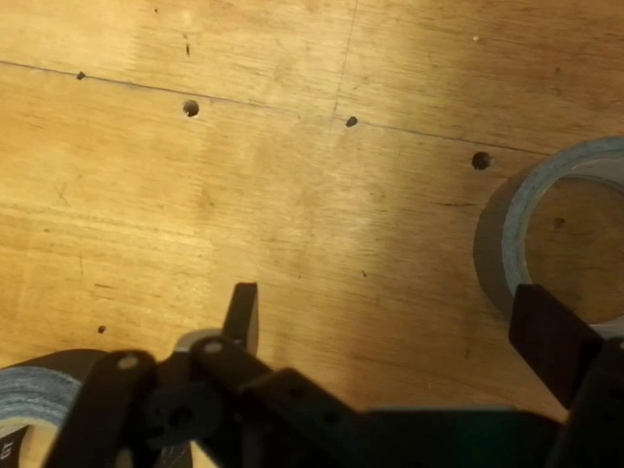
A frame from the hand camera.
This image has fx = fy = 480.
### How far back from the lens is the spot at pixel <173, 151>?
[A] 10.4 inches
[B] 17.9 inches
[A] 10.4 inches

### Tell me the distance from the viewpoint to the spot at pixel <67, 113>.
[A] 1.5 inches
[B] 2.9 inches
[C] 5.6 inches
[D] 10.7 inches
[D] 10.7 inches

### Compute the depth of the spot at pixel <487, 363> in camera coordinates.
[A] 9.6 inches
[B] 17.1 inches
[A] 9.6 inches

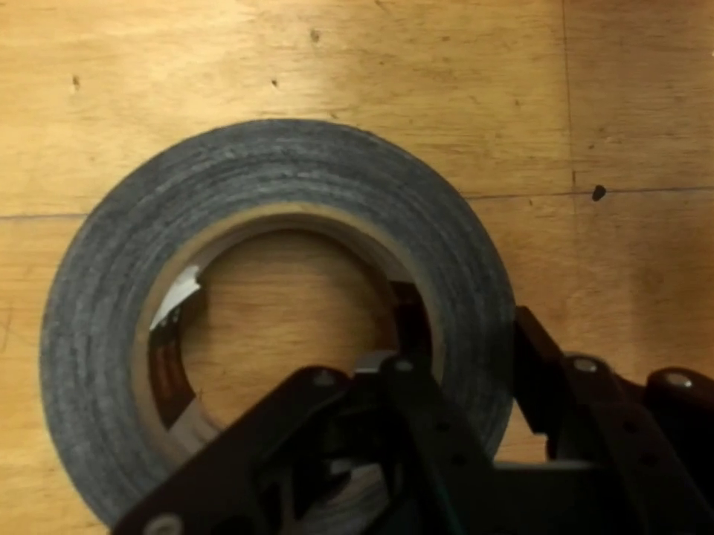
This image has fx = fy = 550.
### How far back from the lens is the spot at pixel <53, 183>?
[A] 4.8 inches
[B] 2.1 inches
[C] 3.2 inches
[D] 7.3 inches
[D] 7.3 inches

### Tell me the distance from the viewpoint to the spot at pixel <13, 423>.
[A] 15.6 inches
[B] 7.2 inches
[B] 7.2 inches

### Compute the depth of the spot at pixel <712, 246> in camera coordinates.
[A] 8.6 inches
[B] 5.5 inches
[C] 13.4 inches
[A] 8.6 inches

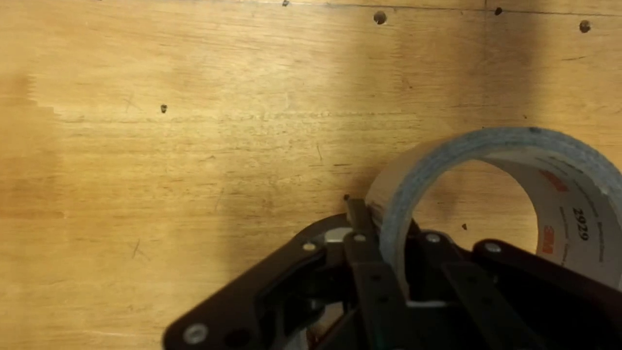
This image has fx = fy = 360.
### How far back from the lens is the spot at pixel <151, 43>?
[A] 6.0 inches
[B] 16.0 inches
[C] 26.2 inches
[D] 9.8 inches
[D] 9.8 inches

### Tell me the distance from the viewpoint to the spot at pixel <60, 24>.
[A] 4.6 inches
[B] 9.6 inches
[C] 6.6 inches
[B] 9.6 inches

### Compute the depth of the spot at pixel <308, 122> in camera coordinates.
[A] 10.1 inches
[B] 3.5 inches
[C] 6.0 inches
[A] 10.1 inches

